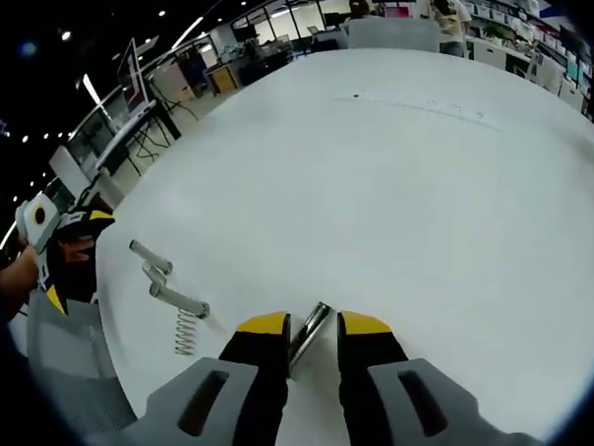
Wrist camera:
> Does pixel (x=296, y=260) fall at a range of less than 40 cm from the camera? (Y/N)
Y
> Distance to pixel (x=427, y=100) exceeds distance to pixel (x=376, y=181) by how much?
It's 7.0 cm deeper.
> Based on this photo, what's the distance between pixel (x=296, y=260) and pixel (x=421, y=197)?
That's roughly 12.2 cm.
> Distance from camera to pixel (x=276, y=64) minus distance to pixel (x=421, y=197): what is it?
405.3 cm.
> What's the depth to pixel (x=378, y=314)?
12.1 cm.
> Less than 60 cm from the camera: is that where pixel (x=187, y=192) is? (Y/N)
Y
